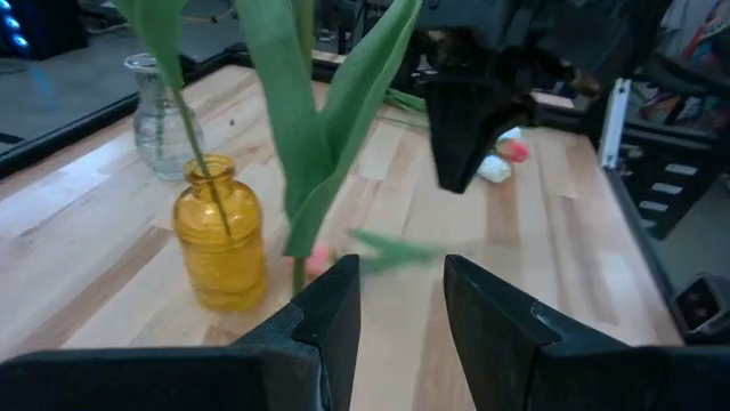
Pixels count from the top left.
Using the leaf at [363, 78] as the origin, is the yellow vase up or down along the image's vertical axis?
Down
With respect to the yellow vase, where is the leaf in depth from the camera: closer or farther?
Closer
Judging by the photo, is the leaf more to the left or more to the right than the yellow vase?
Right
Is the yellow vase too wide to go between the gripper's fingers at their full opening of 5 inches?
No
